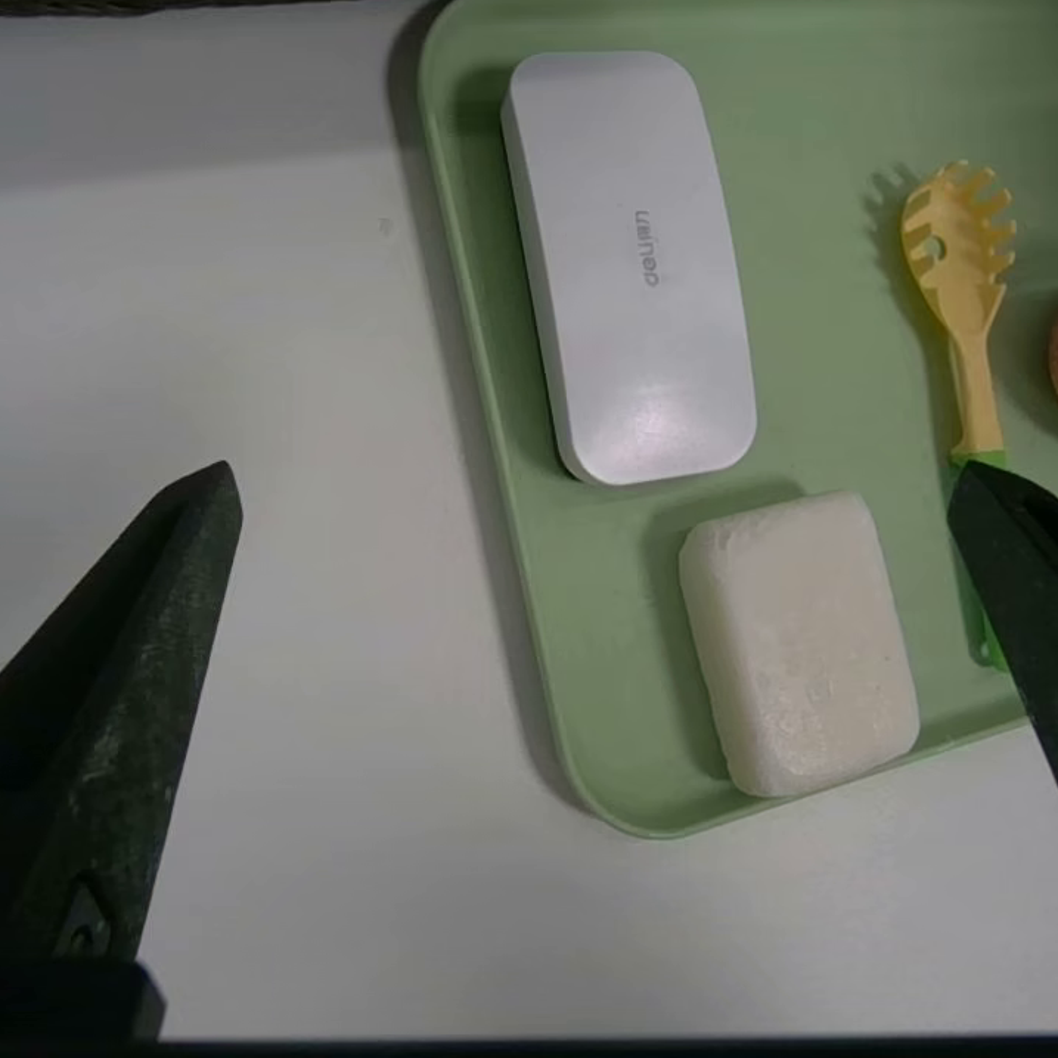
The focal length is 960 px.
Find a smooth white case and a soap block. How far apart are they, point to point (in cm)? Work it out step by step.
Smooth white case: pixel (608, 133), depth ≈ 27.9 cm
Soap block: pixel (797, 635), depth ≈ 28.5 cm
Difference across the image ≈ 15.9 cm
Depth difference = 28.5 − 27.9 = 0.6 cm
Distance = √(difference across the image² + depth difference²) = √(15.9² + 0.6²) = 15.9 cm
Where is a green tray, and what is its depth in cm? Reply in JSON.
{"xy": [863, 86], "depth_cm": 34.4}
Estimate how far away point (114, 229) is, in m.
0.274
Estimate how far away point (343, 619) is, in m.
0.281
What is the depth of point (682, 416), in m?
0.281
